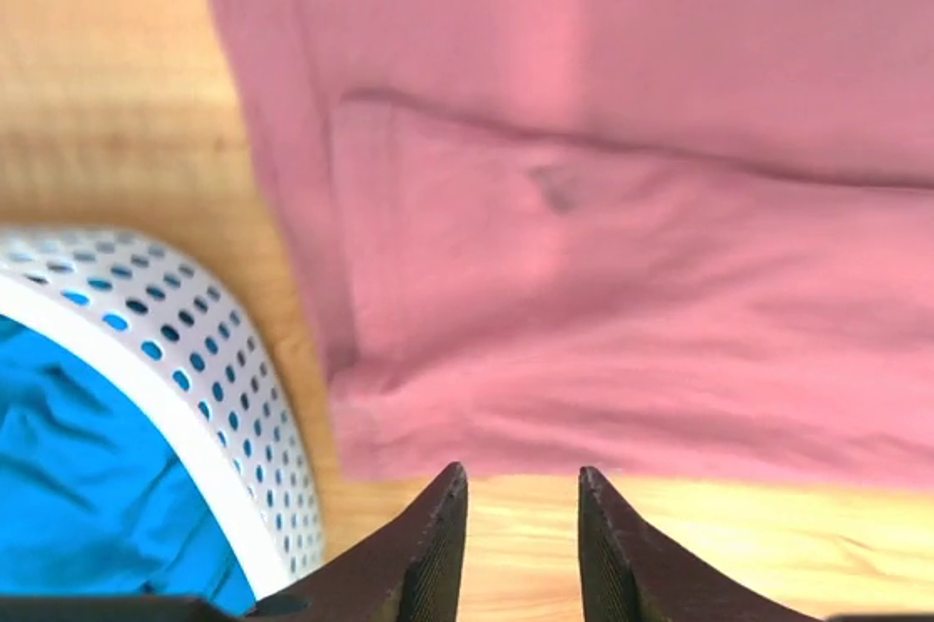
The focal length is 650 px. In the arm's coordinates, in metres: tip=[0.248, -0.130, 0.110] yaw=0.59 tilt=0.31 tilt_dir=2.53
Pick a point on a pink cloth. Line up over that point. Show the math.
Pink cloth: pixel (657, 229)
Spot straight below the gripper: (557, 291)
Gap right in the picture ~ 0.034 m
Gap up in the picture ~ 0.025 m
Picture right, in the arm's axes = (cos(yaw), sin(yaw)) = (cos(0.59), sin(0.59)) = (0.831, 0.556)
Picture up, in the arm's axes = (-sin(yaw), cos(yaw)) = (-0.556, 0.831)
Move = gap right * picture right + gap up * picture up = 0.034 * (0.831, 0.556) + 0.025 * (-0.556, 0.831) = (0.014, 0.040) m
Target = tip + move = (0.248, -0.130) + (0.014, 0.040) = (0.262, -0.090) m
Distance to move = sqrt(0.014**2 + 0.040**2) = 0.042 m
Lined up before moving (within 0.02 m)? 0.042 >= 0.02, so no
